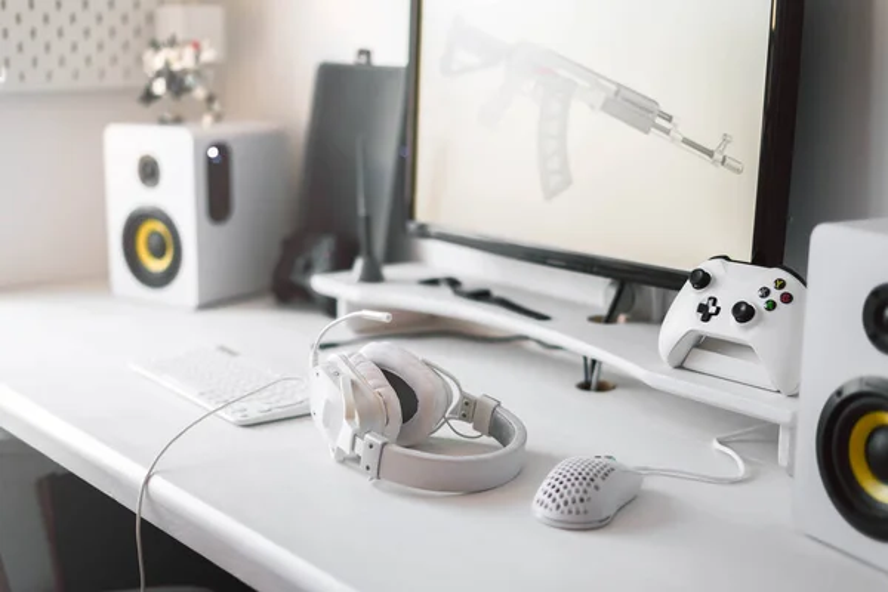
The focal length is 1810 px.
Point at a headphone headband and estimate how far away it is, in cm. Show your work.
Location: (453, 465)
Opposite edges: (364, 471), (526, 440)
Size in the image = √((526 - 364)² + (471 - 440)²) = 165 px
True size ≈ 13.8 cm
Distance = focal length · true size / size in the image = 1810 · 13.8 / 165 = 151.4 cm
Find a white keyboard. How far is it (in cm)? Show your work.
Location: (228, 385)
Opposite edges: (130, 364), (308, 406)
Size in the image = √((308 - 130)² + (406 - 364)²) = 183 px
True size ≈ 18.0 cm
Distance = focal length · true size / size in the image = 1810 · 18.0 / 183 = 178.0 cm
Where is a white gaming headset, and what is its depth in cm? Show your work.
Location: (407, 416)
Opposite edges: (310, 367), (520, 471)
Size in the image = √((520 - 310)² + (471 - 367)²) = 234 px
True size ≈ 20.3 cm
Distance = focal length · true size / size in the image = 1810 · 20.3 / 234 = 157.0 cm
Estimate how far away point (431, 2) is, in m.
1.980
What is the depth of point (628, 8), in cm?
175.7
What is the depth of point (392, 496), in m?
1.524
